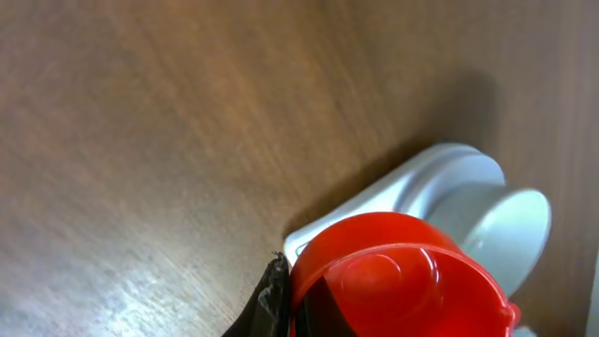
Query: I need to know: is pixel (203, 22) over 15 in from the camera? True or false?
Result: False.
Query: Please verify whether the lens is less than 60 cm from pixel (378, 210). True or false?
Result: True.
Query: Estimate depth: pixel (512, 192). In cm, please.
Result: 22.7 cm.
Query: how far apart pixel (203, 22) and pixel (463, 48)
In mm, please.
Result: 226 mm.
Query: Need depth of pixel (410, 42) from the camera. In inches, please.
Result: 9.6 in.
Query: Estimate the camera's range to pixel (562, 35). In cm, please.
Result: 32.8 cm.
